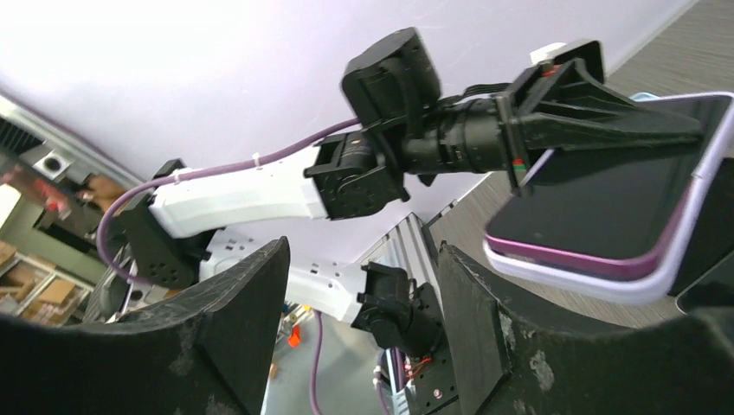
the phone @ (592, 222) offset from gripper (L/R) - 9.9 cm right
axial distance tip to the phone @ (592, 222) - 1.5 cm
